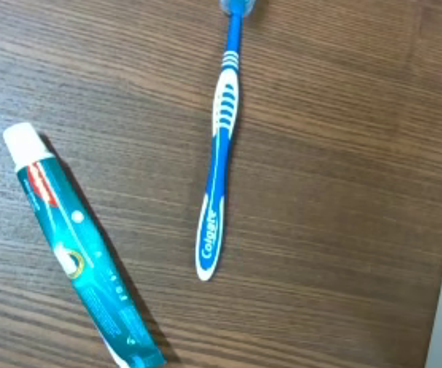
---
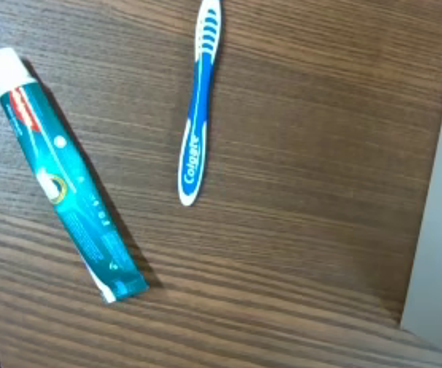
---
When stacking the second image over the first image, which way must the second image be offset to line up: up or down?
down
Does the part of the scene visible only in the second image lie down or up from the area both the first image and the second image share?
down
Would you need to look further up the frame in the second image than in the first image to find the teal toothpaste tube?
yes
